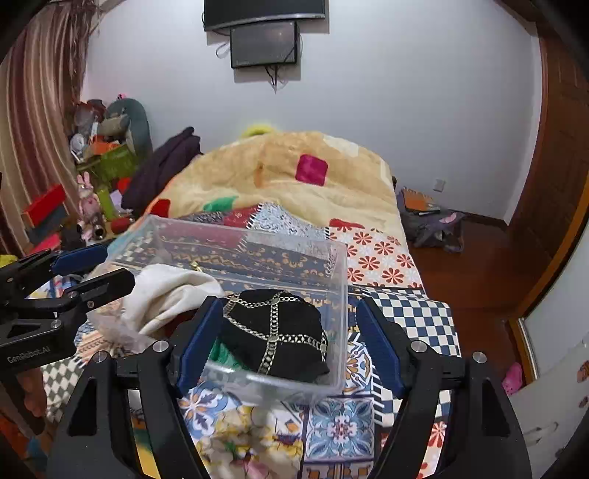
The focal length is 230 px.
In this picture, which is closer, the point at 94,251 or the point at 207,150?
the point at 94,251

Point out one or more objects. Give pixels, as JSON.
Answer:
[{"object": "clear plastic bin", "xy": [341, 280]}, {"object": "black chain-trimmed hat", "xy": [274, 331]}]

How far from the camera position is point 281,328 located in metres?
0.18

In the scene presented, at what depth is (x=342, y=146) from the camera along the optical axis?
65.2 cm

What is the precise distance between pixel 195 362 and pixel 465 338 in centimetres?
113.9

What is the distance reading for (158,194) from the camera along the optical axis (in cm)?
68.5

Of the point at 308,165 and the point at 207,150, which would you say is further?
the point at 207,150

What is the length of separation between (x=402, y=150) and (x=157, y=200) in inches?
55.34

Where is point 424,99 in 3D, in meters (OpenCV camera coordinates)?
(0.845, -0.899, 1.009)

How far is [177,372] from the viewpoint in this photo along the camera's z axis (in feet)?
0.20

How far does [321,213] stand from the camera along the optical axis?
0.52 meters

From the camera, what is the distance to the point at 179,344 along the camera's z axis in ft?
0.24

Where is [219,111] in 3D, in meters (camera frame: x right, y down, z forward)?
(-0.454, -0.881, 1.273)

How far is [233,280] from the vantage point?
11.40 inches

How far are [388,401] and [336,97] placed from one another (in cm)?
142.7

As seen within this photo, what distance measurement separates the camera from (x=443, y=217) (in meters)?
1.07

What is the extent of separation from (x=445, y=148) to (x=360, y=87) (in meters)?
0.70

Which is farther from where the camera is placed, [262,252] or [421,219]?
[421,219]
